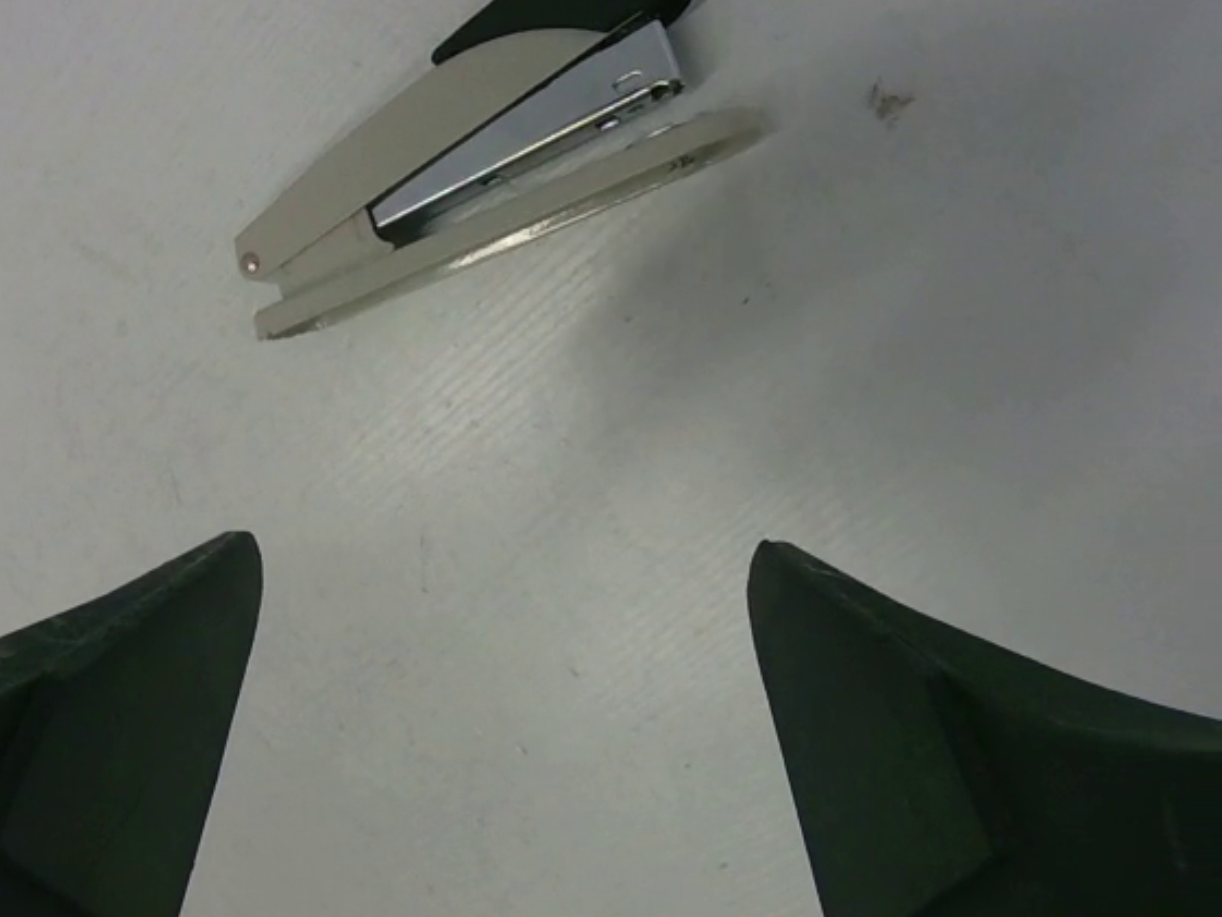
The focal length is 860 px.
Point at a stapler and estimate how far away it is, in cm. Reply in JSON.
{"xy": [565, 55], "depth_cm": 21.8}
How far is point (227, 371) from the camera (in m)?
0.298
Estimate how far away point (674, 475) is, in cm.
26.8
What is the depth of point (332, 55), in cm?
25.9
